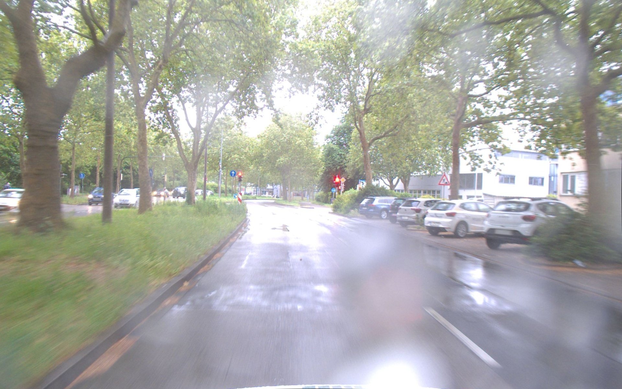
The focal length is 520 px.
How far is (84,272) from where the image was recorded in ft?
22.6

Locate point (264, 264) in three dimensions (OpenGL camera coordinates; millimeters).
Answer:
(-1056, -1425, -10686)

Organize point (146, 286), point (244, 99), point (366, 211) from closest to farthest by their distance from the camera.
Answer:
point (146, 286), point (366, 211), point (244, 99)

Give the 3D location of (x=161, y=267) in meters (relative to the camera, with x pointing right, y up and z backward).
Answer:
(-2.34, -1.09, -7.91)

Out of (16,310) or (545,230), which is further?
(545,230)

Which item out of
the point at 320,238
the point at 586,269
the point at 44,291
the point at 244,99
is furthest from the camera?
the point at 244,99

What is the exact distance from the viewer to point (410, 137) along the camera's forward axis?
43195 millimetres

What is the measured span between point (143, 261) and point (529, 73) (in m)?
20.2

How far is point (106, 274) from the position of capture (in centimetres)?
708

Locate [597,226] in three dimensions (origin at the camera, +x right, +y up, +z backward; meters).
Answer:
(6.65, -0.79, -12.36)

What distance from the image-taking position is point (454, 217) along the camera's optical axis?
20515 millimetres

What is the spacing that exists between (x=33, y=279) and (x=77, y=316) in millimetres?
1001

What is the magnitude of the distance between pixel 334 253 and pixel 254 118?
3133cm

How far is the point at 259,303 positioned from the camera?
6.85 m

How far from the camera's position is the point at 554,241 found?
12791 mm

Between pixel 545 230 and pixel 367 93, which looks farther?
pixel 367 93

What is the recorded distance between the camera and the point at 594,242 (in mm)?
12045

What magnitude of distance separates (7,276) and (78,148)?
171 ft

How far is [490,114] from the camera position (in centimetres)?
2892

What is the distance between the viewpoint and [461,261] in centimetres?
2065

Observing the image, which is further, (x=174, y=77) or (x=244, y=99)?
(x=244, y=99)

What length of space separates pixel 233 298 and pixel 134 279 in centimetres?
132

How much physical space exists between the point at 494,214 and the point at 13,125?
3352cm
